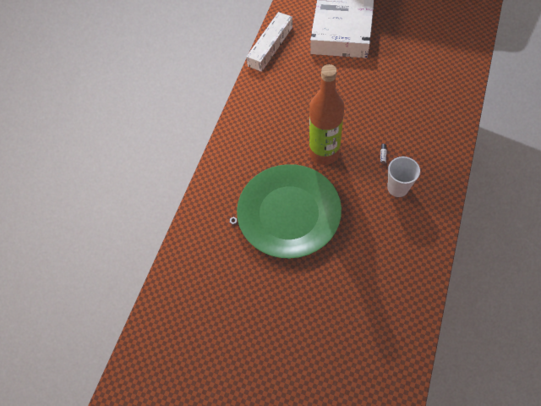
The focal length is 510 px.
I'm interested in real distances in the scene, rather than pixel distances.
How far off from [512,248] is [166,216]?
1283 mm

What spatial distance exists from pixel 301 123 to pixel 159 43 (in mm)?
1338

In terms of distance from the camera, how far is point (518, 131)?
80.18 inches

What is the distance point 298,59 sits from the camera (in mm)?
1422

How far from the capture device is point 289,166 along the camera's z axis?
1242 mm

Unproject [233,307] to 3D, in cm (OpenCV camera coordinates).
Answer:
(-8.1, 23.0, 111.3)

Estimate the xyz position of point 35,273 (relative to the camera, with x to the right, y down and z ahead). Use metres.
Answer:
(-0.888, 0.266, 1.892)

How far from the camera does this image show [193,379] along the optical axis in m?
1.049

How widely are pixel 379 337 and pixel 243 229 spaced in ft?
1.251

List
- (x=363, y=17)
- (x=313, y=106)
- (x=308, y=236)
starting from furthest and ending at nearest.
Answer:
1. (x=363, y=17)
2. (x=308, y=236)
3. (x=313, y=106)

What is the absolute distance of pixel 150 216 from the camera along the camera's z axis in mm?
1971

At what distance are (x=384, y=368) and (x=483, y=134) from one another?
52.37 inches

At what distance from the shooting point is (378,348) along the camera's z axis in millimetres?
1055

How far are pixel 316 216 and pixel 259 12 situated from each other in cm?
156.5

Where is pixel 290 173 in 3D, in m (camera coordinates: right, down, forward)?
(0.049, -0.071, 1.240)

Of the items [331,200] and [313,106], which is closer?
[313,106]

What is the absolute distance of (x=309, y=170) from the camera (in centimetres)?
123.4

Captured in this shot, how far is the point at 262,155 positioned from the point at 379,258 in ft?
1.276

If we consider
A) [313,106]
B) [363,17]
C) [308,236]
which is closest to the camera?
[313,106]

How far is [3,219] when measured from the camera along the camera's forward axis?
2.006 meters

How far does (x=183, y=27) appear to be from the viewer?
7.937 feet
